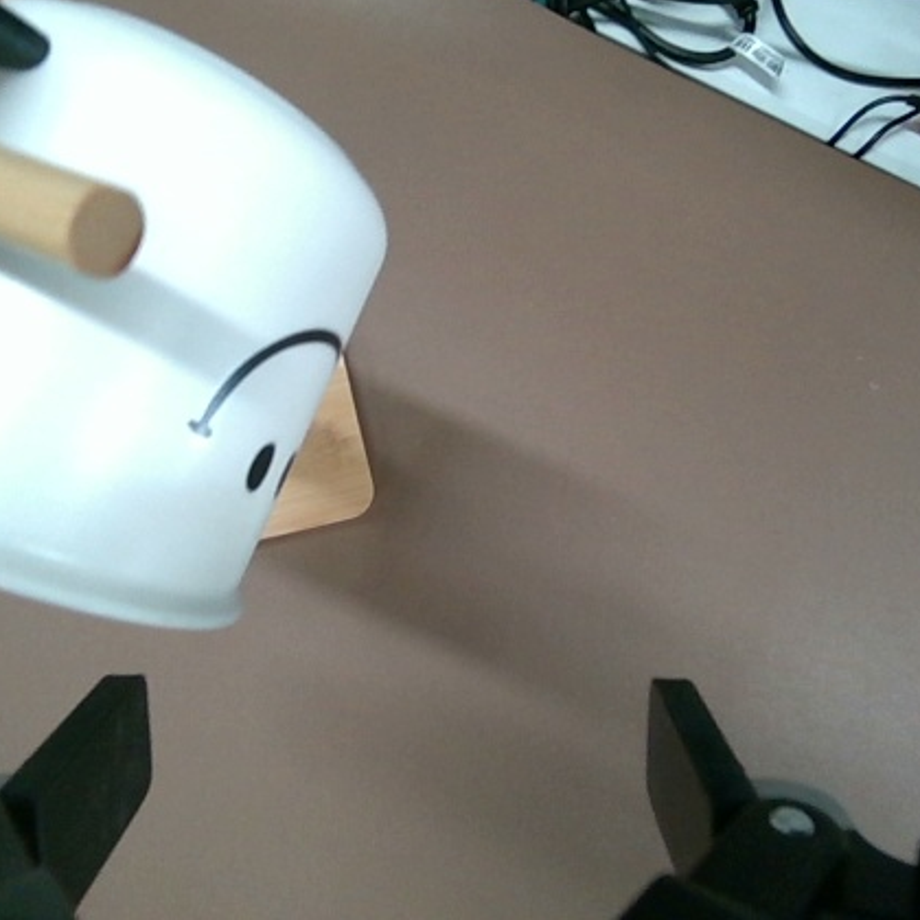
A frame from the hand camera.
Would you say the white smiley cup at [62, 437] is left or right of the gripper?
left
Up or down in my own frame, to aim at the white smiley cup at [62, 437]?
up
